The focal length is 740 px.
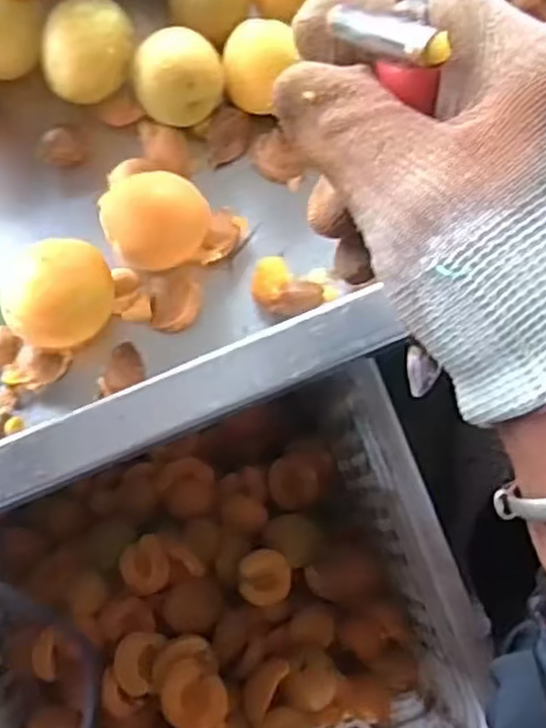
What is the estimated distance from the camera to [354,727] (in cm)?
58.8

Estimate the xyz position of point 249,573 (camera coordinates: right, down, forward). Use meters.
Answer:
(-0.019, 0.167, 0.576)

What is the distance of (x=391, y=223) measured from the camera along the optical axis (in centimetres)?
18.8

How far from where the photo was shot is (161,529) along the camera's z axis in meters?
0.627

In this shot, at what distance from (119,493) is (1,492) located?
37.5 centimetres

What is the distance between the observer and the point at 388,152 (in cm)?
19.0

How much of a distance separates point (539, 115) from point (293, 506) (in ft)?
1.630

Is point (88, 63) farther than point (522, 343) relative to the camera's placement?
Yes

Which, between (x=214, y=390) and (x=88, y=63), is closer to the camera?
(x=214, y=390)

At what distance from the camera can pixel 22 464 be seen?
302 mm

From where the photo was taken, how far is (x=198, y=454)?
676mm

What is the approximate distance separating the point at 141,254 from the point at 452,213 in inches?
7.77

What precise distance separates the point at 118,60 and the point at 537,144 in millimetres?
246

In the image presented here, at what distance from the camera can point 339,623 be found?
61.1 cm

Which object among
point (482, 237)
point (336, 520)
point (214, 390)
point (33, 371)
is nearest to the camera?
point (482, 237)

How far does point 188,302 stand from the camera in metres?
0.363

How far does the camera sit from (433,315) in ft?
0.630

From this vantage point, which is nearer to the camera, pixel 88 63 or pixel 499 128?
pixel 499 128

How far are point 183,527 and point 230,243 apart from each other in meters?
0.327

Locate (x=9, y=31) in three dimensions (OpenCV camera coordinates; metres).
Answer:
(-0.130, -0.163, 0.366)

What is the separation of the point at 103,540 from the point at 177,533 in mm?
66

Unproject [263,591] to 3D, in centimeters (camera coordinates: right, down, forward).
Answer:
(-0.8, 18.0, 57.2)

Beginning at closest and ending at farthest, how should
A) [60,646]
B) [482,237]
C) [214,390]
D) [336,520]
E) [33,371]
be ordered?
1. [482,237]
2. [214,390]
3. [33,371]
4. [60,646]
5. [336,520]
